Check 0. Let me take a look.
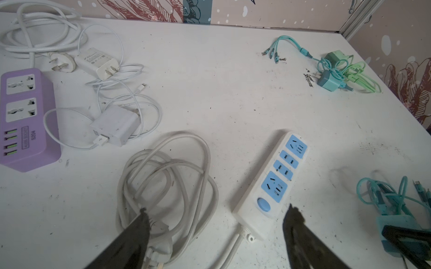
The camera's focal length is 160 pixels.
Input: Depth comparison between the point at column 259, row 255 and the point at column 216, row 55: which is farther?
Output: The point at column 216, row 55.
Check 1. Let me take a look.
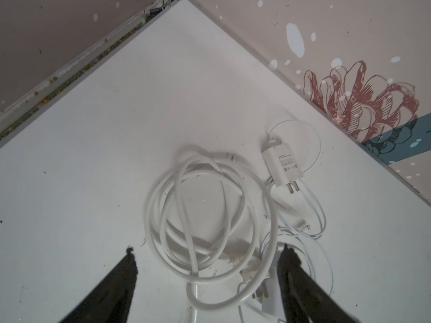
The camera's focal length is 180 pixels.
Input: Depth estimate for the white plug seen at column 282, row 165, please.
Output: Approximately 0.29 m.
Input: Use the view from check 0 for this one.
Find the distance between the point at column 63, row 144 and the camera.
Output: Approximately 0.24 m.
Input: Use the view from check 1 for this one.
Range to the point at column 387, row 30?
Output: Approximately 0.30 m.
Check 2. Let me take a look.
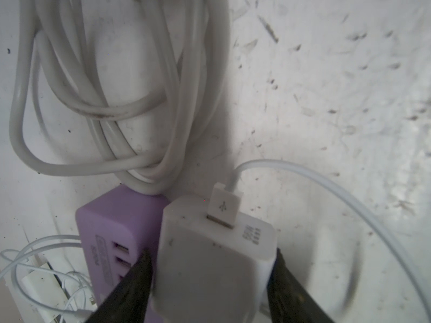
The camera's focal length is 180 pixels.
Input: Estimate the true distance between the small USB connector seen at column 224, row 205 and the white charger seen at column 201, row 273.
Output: Approximately 0.03 m.
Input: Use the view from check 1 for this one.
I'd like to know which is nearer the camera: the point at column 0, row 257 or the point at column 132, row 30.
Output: The point at column 0, row 257.
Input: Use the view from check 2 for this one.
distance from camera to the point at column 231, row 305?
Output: Approximately 0.08 m.
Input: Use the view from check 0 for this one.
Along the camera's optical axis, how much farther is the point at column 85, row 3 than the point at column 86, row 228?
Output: Approximately 0.19 m.
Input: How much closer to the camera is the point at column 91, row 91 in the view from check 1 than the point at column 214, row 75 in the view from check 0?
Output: 0.14 m.
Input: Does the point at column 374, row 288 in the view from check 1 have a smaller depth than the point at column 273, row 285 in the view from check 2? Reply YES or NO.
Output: NO.
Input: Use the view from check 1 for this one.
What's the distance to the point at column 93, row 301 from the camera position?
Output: Approximately 0.06 m.
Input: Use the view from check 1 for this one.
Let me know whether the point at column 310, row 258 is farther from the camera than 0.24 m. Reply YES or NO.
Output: YES.
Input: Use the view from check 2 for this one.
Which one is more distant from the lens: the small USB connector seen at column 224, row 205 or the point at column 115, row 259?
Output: The point at column 115, row 259.
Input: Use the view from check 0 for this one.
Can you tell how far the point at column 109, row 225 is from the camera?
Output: Approximately 0.21 m.
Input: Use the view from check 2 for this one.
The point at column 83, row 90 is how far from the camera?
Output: Approximately 0.10 m.
